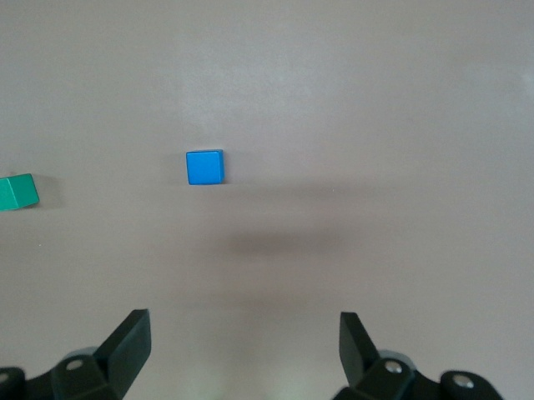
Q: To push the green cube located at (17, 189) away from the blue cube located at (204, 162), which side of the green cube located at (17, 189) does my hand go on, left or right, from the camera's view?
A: Right
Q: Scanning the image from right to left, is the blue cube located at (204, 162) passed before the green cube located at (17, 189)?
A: Yes
